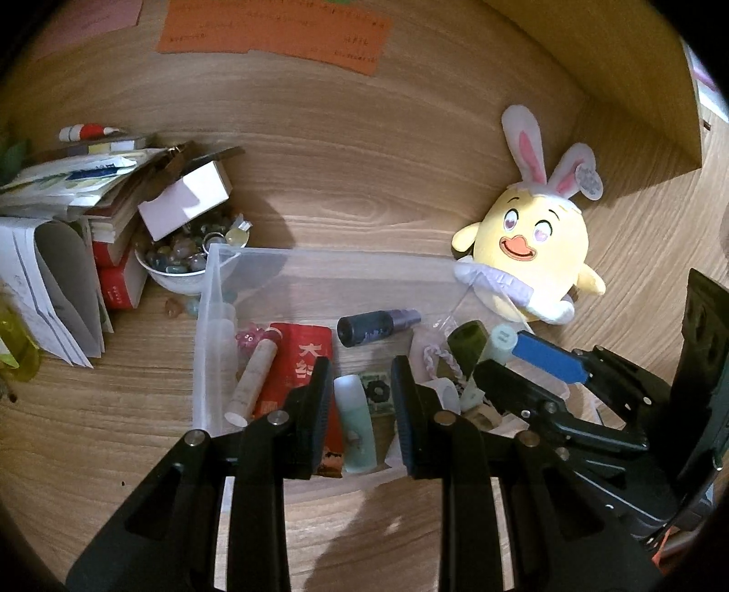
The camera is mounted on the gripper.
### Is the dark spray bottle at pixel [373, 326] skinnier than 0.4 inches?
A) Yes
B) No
B

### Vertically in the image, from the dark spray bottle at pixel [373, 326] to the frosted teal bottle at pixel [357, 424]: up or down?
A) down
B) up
A

